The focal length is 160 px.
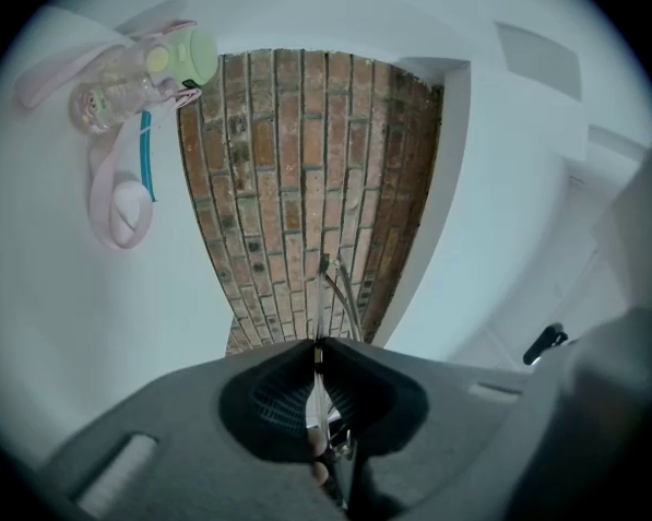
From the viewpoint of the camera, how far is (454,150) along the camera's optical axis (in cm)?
31.0

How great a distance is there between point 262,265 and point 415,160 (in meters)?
0.585

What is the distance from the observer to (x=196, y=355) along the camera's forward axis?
12.12 inches

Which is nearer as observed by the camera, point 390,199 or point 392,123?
point 392,123

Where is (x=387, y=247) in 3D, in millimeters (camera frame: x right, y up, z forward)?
(227, 49, 593)

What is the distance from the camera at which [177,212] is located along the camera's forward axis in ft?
0.953

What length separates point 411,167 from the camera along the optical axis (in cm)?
43.8

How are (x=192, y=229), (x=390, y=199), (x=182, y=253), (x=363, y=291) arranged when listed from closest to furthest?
(x=182, y=253)
(x=192, y=229)
(x=390, y=199)
(x=363, y=291)

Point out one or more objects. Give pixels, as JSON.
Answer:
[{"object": "glasses", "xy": [323, 300]}]

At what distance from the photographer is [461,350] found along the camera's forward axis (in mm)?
1171

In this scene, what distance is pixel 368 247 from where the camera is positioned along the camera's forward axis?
574 mm

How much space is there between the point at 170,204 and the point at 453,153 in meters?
0.678

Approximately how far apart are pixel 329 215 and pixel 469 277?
25.18 inches

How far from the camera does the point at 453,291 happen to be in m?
0.602

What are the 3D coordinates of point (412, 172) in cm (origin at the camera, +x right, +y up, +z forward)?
(26.9, 27.5, 44.7)

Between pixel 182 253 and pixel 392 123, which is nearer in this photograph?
pixel 182 253

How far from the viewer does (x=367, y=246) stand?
1.868ft

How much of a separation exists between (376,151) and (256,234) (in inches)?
16.09
